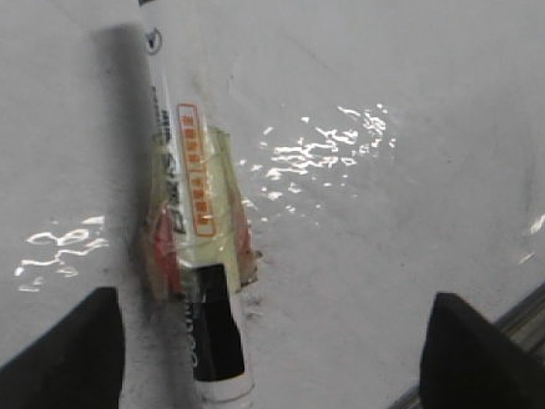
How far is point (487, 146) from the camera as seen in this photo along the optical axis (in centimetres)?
26.6

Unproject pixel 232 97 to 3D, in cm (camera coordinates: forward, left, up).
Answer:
(18.9, 1.2, 3.3)

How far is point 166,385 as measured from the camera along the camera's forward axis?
0.550ft

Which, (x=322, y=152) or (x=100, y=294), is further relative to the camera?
(x=322, y=152)

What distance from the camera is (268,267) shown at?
19.0 cm

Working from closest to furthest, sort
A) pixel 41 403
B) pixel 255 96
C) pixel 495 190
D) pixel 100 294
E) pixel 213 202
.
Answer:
pixel 41 403
pixel 100 294
pixel 213 202
pixel 255 96
pixel 495 190

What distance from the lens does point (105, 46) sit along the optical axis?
16.7 centimetres

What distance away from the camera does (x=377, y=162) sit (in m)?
0.224

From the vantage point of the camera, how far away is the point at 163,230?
160mm

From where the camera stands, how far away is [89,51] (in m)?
0.164

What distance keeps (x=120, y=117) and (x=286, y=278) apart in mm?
71

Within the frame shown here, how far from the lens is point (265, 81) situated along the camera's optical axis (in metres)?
0.198

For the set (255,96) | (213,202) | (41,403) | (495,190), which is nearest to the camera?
(41,403)

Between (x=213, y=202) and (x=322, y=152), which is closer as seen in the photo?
(x=213, y=202)

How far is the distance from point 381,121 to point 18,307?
13.9 centimetres

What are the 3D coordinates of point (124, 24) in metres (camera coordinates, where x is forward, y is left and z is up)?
(0.170, 0.042, 0.051)

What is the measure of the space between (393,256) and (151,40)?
11.9cm

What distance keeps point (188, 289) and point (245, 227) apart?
0.092ft

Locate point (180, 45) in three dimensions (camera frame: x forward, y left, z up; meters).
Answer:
(0.154, 0.023, 0.040)

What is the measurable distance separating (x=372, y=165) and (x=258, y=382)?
87 mm

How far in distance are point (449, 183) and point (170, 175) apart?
0.441 ft

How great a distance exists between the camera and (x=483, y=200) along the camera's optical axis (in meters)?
0.260
